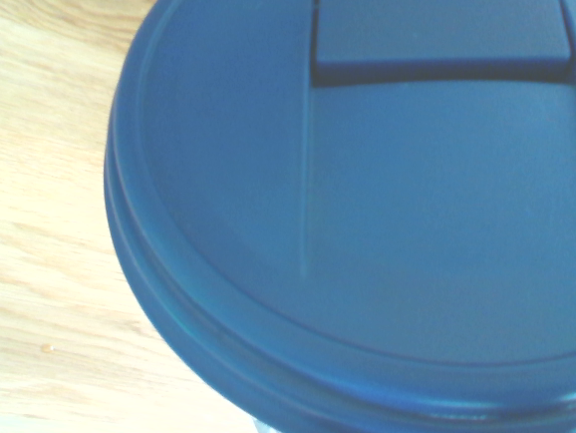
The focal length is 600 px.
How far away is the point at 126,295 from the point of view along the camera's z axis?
0.363 meters

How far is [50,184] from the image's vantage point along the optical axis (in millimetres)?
324

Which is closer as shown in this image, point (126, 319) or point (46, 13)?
point (46, 13)

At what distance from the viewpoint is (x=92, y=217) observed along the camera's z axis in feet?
1.106

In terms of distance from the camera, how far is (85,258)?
347 mm

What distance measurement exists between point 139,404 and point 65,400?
0.047 meters

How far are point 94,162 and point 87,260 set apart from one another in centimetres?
6.1

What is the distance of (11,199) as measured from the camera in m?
0.323

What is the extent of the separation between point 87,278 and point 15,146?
8.6 cm

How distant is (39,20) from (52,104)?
4.1 cm

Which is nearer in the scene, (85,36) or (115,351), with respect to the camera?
(85,36)

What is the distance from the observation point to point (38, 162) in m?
0.318

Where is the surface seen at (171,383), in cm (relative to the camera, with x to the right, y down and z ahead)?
(-7.7, 11.1, 40.0)

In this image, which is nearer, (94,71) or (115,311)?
(94,71)

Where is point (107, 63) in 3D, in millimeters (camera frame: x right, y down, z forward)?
(-91, -77, 304)

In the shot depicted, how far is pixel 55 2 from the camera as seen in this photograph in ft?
0.946

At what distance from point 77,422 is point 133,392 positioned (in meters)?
0.042

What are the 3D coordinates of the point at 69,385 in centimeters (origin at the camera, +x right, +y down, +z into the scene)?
(-13.9, 10.7, 38.4)

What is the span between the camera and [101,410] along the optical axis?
39.8 centimetres

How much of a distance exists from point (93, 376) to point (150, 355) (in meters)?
0.039

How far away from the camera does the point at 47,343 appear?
0.367 meters
